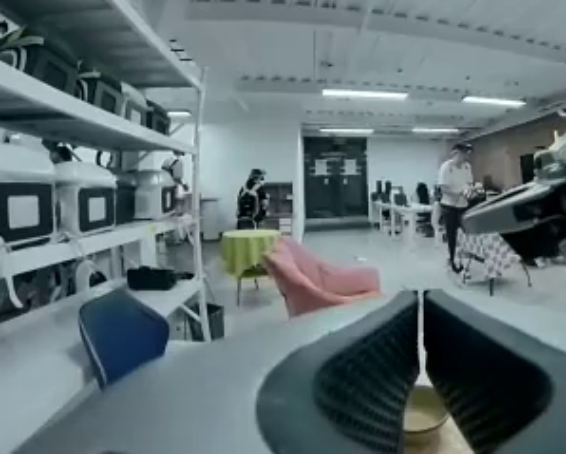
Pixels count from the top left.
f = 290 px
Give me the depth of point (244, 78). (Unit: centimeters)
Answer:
443.2
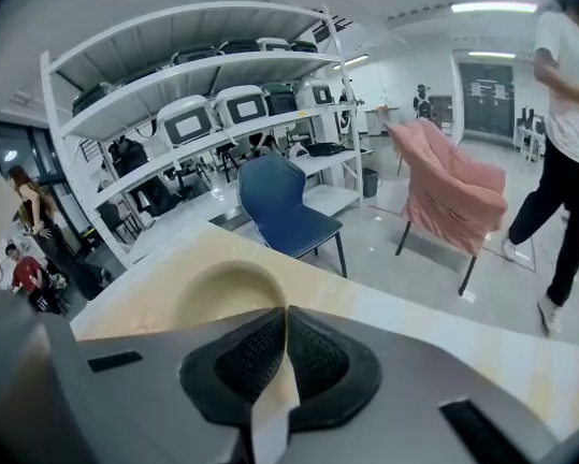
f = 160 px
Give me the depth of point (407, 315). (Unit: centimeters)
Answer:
12.5
